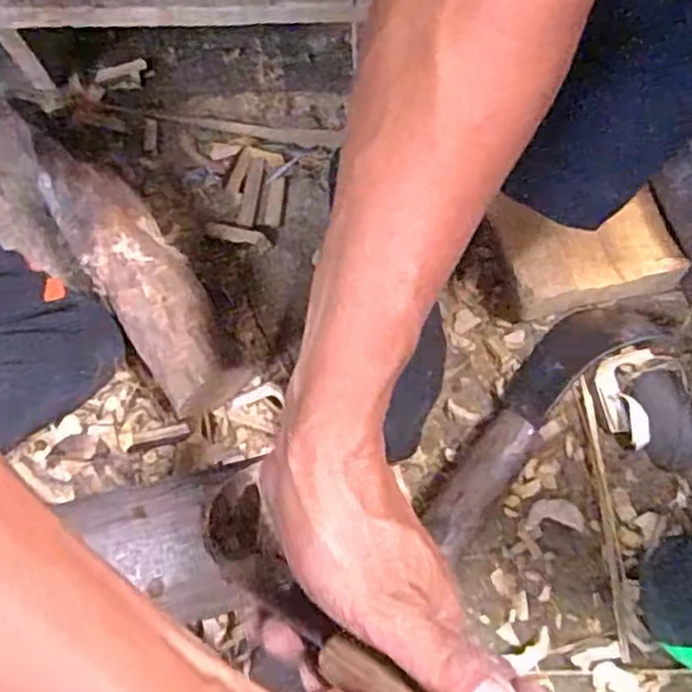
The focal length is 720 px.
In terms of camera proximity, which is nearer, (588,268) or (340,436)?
(340,436)

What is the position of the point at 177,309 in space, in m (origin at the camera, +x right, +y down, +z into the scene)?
(-0.108, -0.025, 0.477)

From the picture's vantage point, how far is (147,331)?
0.480 m

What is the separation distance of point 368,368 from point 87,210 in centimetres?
29.9

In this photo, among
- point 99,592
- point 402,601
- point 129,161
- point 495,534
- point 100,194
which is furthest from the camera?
point 129,161

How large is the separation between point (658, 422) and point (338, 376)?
27.5 centimetres

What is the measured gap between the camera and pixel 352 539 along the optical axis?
0.295 m

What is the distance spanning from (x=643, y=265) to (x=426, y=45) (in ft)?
0.884

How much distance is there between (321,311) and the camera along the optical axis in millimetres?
306

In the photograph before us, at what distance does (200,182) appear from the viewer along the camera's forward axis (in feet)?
1.858

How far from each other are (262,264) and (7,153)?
0.757ft

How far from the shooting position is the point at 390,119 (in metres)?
0.277

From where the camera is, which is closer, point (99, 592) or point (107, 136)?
point (99, 592)

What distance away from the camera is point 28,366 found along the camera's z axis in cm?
44.9

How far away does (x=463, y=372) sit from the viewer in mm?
496

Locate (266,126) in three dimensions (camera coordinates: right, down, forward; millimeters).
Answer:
(-64, -178, 580)

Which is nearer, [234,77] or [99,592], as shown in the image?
[99,592]

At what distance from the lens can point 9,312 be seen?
1.445 ft

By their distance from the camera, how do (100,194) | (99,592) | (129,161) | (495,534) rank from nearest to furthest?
(99,592) < (495,534) < (100,194) < (129,161)

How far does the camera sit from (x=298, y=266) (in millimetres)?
548

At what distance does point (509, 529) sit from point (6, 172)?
46.5 cm

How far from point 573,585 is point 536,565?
0.93 inches

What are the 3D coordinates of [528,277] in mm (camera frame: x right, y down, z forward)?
(120, -45, 468)
